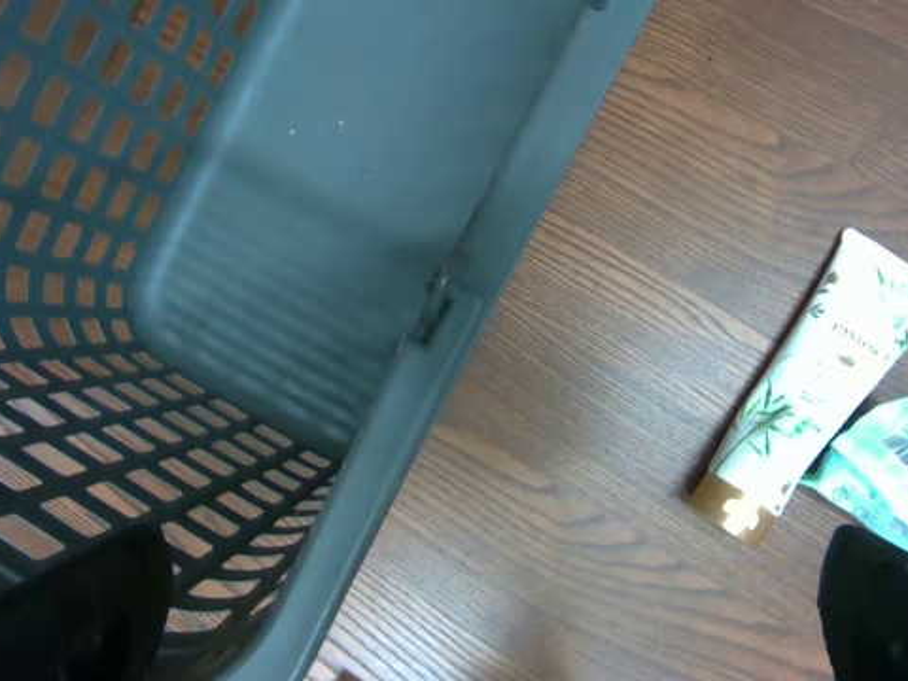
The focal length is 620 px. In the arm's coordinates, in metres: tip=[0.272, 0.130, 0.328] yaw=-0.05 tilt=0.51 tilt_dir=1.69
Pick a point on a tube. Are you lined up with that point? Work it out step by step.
Tube: at (876, 301)
Going straight down, the gripper lands at: (531, 414)
Offset right in the image ≈ 0.220 m
Offset up in the image ≈ 0.076 m
Image right, in the arm's axes = (cos(yaw), sin(yaw)) = (cos(-0.05), sin(-0.05)) = (0.999, -0.050)
Image up, in the arm's axes = (-sin(yaw), cos(yaw)) = (0.050, 0.999)
Move = offset right · image right + offset up · image up = 0.220 · (0.999, -0.050) + 0.076 · (0.050, 0.999) = (0.224, 0.065) m
Goal = tip + move = (0.272, 0.130) + (0.224, 0.065) = (0.496, 0.195) m
Distance to move = √(0.224² + 0.065²) = 0.233 m
Lined up (within 0.02 m)? 0.233 ≥ 0.02, so no
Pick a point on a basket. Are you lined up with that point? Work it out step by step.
Basket: at (216, 190)
Going straight down, the gripper lands at: (531, 414)
Offset right in the image ≈ -0.239 m
Offset up in the image ≈ 0.166 m
Image right, in the arm's axes = (cos(yaw), sin(yaw)) = (cos(-0.05), sin(-0.05)) = (0.999, -0.050)
Image up, in the arm's axes = (-sin(yaw), cos(yaw)) = (0.050, 0.999)
Move = offset right · image right + offset up · image up = -0.239 · (0.999, -0.050) + 0.166 · (0.050, 0.999) = (-0.230, 0.178) m
Goal = tip + move = (0.272, 0.130) + (-0.230, 0.178) = (0.042, 0.308) m
Distance to move = √((-0.230)² + 0.178²) = 0.291 m
Lined up (within 0.02 m)? 0.291 ≥ 0.02, so no
